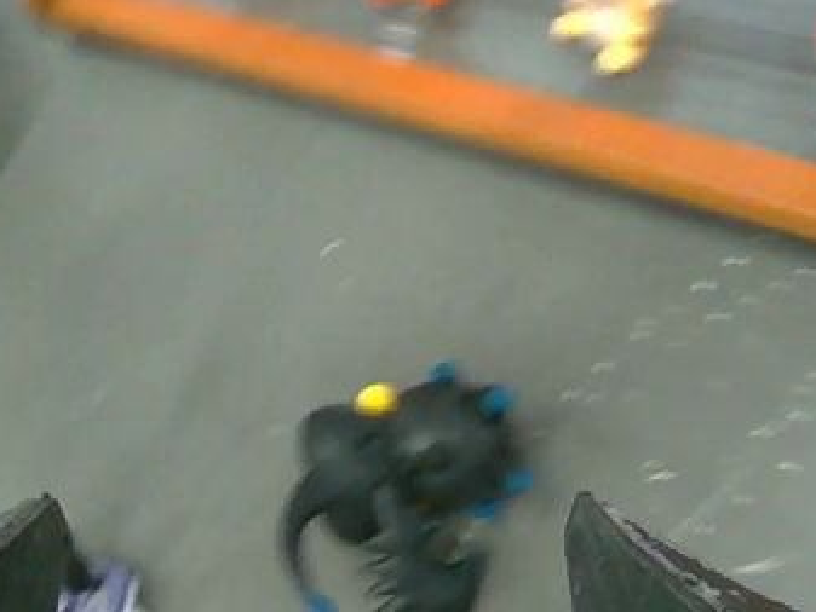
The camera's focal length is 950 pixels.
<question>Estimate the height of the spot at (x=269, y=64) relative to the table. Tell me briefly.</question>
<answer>Its height is 23 millimetres.</answer>
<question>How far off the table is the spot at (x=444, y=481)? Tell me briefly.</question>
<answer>Its height is 26 millimetres.</answer>
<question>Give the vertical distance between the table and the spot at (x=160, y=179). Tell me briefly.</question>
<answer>It's 0 millimetres up.</answer>
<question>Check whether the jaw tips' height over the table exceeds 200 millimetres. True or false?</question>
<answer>False.</answer>
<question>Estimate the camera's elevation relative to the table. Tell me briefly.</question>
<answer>It's 271 millimetres up.</answer>
